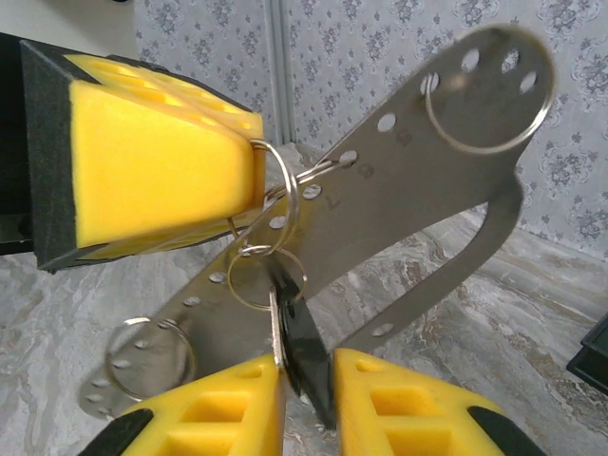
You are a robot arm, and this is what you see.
### Could you estimate how far the spot at pixel x=28, y=317 is from the camera in m? A rough figure will do.
0.47

### If I'm looking through this camera, how far away is the spot at pixel x=151, y=247 in m? A rough figure will do.
0.10

### Camera distance of the spot at pixel x=227, y=222 in m? A rough figure will do.
0.09

### Please tell me the depth of the spot at pixel x=65, y=394 as seen from the camera. [m] A rough figure will do.
0.38

### Could you tell me how far apart the spot at pixel x=556, y=237 and the spot at pixel x=151, y=247 really are in m? A rough figure will do.
0.63

